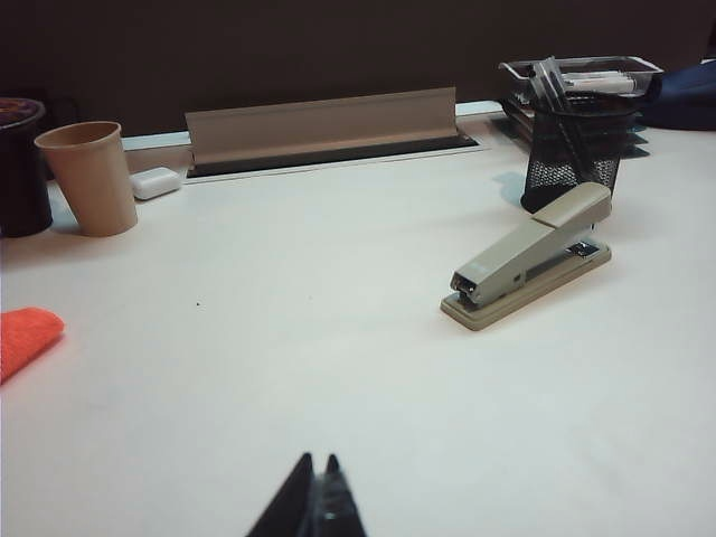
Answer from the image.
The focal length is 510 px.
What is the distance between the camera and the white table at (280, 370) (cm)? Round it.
roughly 33 centimeters

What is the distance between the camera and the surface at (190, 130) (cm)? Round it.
roughly 68 centimeters

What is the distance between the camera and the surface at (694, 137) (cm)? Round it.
roughly 65 centimeters

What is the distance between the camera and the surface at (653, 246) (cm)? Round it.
roughly 43 centimeters

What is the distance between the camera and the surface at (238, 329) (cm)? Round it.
roughly 37 centimeters

